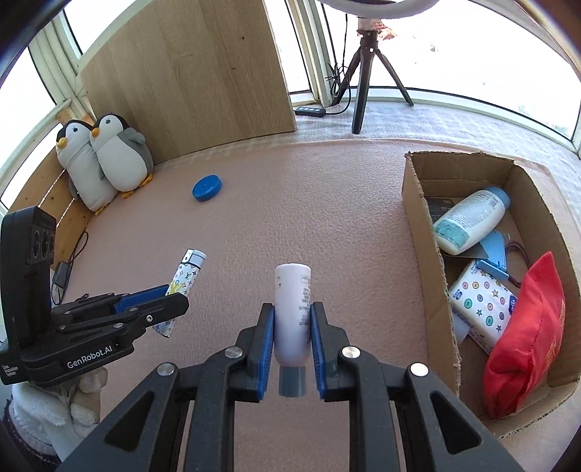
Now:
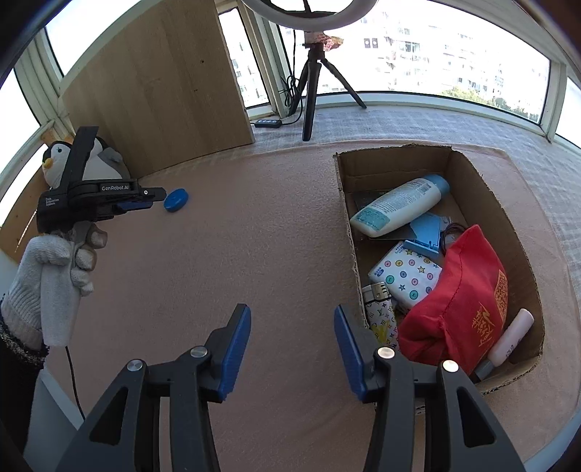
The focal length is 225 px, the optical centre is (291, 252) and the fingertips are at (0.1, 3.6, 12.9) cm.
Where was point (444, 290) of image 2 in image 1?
[531, 321]
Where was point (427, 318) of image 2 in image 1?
[520, 352]
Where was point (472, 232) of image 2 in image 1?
[546, 259]
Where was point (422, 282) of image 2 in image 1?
[496, 307]
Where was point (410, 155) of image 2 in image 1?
[477, 164]
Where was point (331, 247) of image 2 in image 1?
[397, 258]
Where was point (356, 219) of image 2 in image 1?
[435, 232]
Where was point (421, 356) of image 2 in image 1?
[503, 390]
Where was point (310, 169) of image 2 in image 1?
[366, 166]
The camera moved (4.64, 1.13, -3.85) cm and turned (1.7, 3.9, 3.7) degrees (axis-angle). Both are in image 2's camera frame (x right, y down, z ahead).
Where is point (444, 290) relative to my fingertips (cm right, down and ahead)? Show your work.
Match in image 1: (531, 321)
Lens distortion: too large to triangulate
Estimated depth ≈ 12.0 cm
Right of the camera ≈ 10.0 cm
Down from the camera ≈ 2.5 cm
Offset = (right, down, depth) − fingertips = (10.0, 2.5, 12.0) − (0.1, 3.6, 12.9) = (9.9, -1.1, -0.9) cm
Between the fingers? no
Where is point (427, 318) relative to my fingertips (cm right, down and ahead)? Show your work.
Match in image 1: (520, 352)
Lens distortion: too large to triangulate
Estimated depth ≈ 11.1 cm
Right of the camera ≈ 8.1 cm
Down from the camera ≈ 3.9 cm
Offset = (right, down, depth) − fingertips = (8.1, 3.9, 11.1) − (0.1, 3.6, 12.9) = (8.0, 0.3, -1.8) cm
Between the fingers? no
